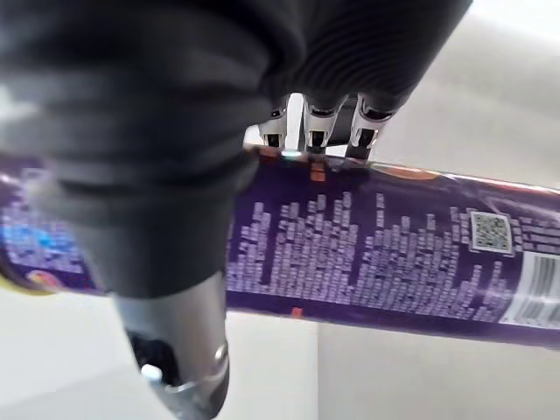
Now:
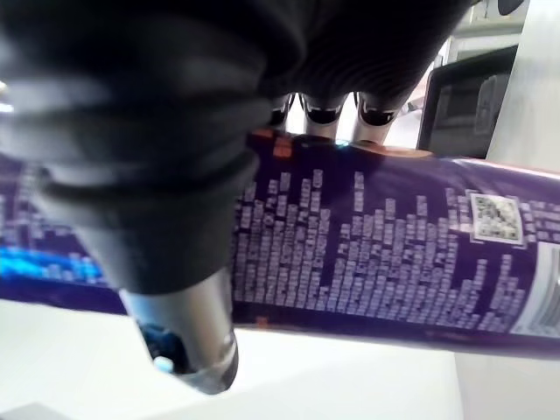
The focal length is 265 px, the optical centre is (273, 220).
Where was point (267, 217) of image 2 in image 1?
moved
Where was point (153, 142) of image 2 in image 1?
on the gripper
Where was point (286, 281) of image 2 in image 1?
moved
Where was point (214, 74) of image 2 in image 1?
on the gripper
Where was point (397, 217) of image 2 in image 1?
moved
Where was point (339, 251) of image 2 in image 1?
moved
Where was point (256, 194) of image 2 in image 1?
moved
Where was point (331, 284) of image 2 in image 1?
moved
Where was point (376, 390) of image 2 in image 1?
[248, 363]
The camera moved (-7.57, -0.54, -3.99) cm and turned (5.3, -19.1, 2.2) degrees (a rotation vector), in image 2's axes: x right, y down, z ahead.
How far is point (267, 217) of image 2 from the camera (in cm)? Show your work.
Same point in image 1: it moved, so can't triangulate
Estimated depth: about 7.9 cm
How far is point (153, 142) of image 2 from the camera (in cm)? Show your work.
Same point in image 1: it moves with the camera, so can't triangulate
Estimated depth: about 4.5 cm
